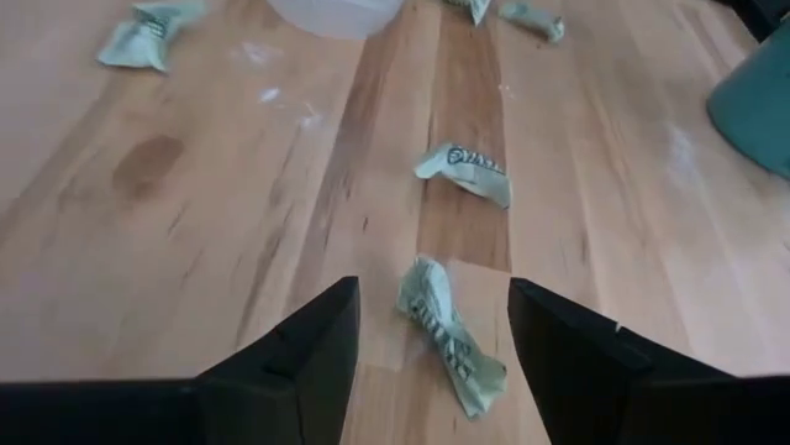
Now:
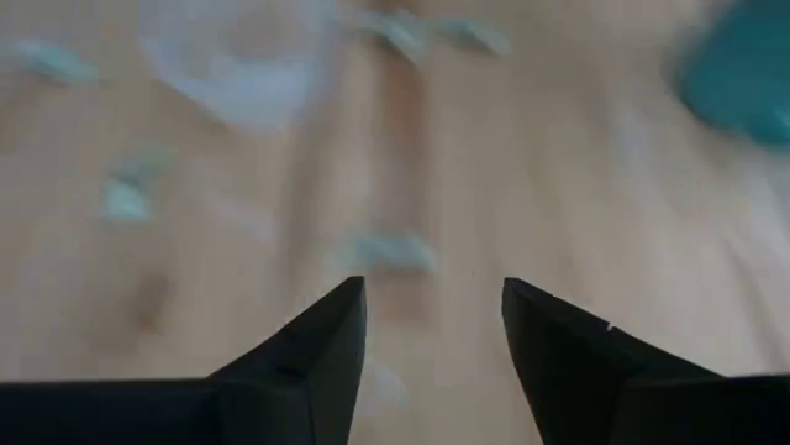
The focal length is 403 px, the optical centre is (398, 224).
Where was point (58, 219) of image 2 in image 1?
[40, 37]
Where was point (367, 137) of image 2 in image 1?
[436, 73]
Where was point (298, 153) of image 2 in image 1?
[361, 64]
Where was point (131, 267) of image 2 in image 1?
[134, 114]
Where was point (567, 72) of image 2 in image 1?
[621, 81]
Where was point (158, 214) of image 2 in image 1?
[184, 71]
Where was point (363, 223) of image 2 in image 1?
[432, 146]
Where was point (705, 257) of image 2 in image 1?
[765, 264]
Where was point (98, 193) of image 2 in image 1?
[105, 28]
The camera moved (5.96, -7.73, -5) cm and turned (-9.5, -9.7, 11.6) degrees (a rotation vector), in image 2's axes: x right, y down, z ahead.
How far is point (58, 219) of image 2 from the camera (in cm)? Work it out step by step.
Same point in image 1: (40, 37)
Lens distortion: small
Without the rotation = (40, 37) rotated by (9.5, 9.7, -11.6) degrees = (93, 49)
Shift in y = 49 − 219 = -170 px
Pixels from centre = 49 − 224 = -175 px
Depth = (focal length × move down − pixels from centre × move ahead) / shift = (403 × (-7.73) − (-175) × (-5)) / (-170) = (-3115.19 − 875) / (-170) = -3990.19 / (-170) = 23.5 cm
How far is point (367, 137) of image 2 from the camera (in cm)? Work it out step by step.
Same point in image 1: (436, 73)
Lens distortion: small
Without the rotation = (436, 73) rotated by (9.5, 9.7, -11.6) degrees = (470, -27)
Shift in y = -27 − 137 = -164 px
Pixels from centre = -27 − 224 = -251 px
Depth = (focal length × move down − pixels from centre × move ahead) / shift = (403 × (-7.73) − (-251) × (-5)) / (-164) = (-3115.19 − 1255) / (-164) = -4370.19 / (-164) = 26.6 cm
